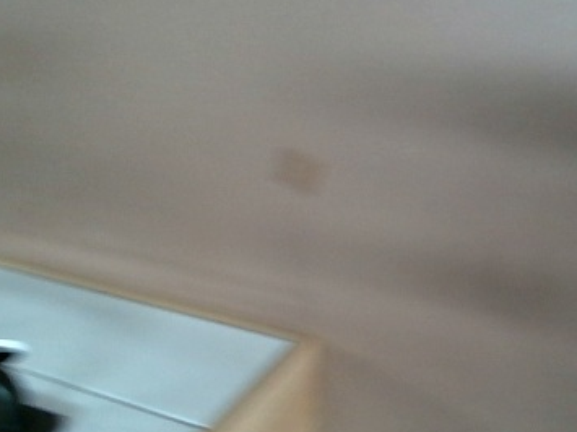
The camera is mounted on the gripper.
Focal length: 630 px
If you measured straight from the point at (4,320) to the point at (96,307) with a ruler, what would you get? 5.8 centimetres
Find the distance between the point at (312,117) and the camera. 37.5 centimetres
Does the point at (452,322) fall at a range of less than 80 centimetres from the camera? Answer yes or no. yes
